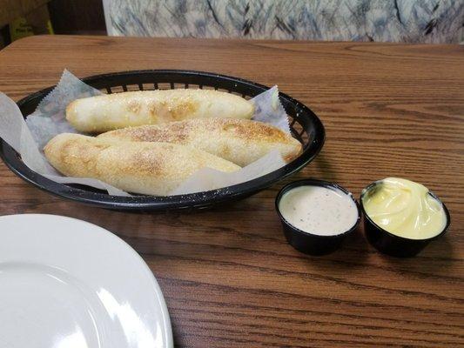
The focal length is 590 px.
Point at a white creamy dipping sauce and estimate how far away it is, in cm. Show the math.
Position in the image: (319, 210)
Opposite edges: (279, 203), (357, 216)
Apparent size = sqrt((357 - 279)^2 + (216 - 203)^2) = 79 px
Real size: about 5.8 cm
Depth = focal length * real size / apparent size = 590 * 5.8 / 79 = 43.3 cm
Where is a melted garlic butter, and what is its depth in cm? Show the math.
Position in the image: (405, 209)
Opposite edges: (365, 192), (445, 225)
Apparent size = sqrt((445 - 365)^2 + (225 - 192)^2) = 87 px
Real size: about 6.3 cm
Depth = focal length * real size / apparent size = 590 * 6.3 / 87 = 42.7 cm
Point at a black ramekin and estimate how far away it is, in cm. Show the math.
Position in the image: (393, 239)
Opposite edges: (364, 226), (438, 237)
Apparent size = sqrt((438 - 364)^2 + (237 - 226)^2) = 75 px
Real size: about 5.3 cm
Depth = focal length * real size / apparent size = 590 * 5.3 / 75 = 41.7 cm
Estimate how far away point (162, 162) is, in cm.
45.1
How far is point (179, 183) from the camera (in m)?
0.444
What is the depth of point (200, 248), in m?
0.434
